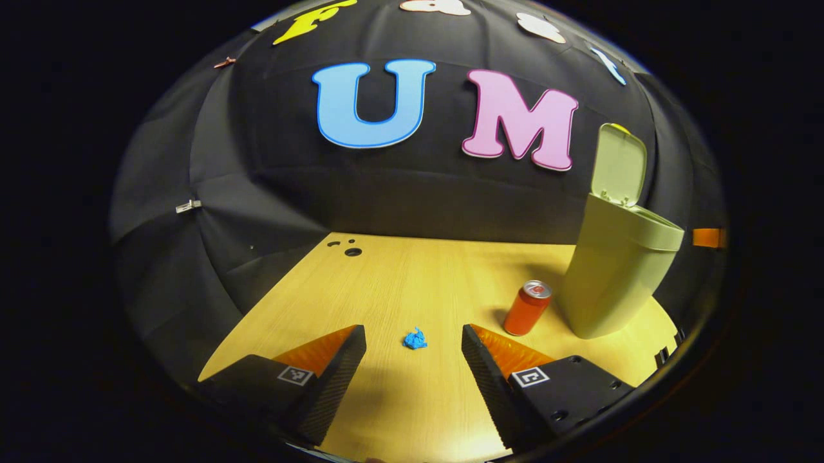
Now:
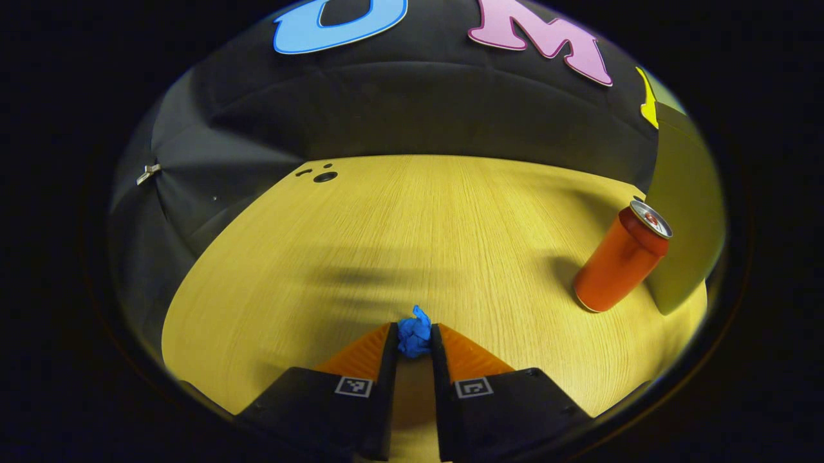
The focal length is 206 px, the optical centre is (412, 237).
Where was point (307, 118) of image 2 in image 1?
[341, 202]
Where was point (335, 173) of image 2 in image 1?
[359, 250]
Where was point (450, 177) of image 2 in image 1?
[438, 259]
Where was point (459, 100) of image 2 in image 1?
[449, 203]
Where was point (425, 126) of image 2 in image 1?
[424, 220]
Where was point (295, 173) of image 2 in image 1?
[326, 243]
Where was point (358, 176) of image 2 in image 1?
[376, 254]
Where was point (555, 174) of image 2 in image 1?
[515, 250]
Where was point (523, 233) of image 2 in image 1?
[479, 295]
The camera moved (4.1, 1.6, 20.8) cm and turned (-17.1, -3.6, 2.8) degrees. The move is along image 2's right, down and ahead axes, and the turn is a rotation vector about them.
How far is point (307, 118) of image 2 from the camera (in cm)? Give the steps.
Same point in image 1: (341, 202)
Lens distortion: too large to triangulate
Depth by eye ≈ 33.8 cm
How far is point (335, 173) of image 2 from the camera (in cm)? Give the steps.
Same point in image 1: (359, 250)
Lens distortion: too large to triangulate
Depth by eye ≈ 38.5 cm
